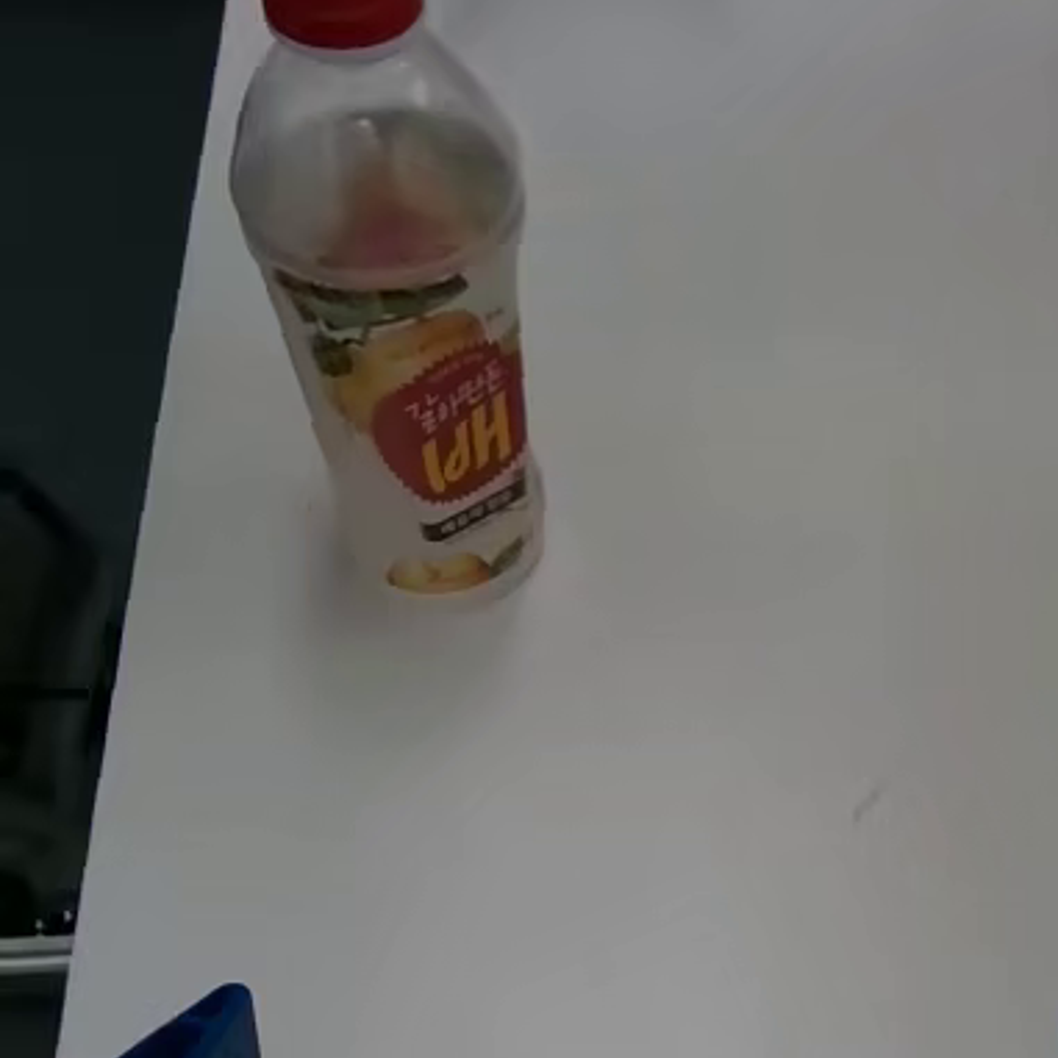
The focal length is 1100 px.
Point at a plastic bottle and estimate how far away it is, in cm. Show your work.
Pixel: (392, 259)
Opposite edges: (250, 250), (523, 196)
Size in pixels = √((523 - 250)² + (250 - 196)²) = 278 px
Physical size ≈ 6.3 cm
Distance = focal length × physical size / size in pixels = 1100 × 6.3 / 278 = 24.9 cm
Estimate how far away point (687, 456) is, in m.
0.406
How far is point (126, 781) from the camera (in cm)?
32.5
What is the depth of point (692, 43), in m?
0.521
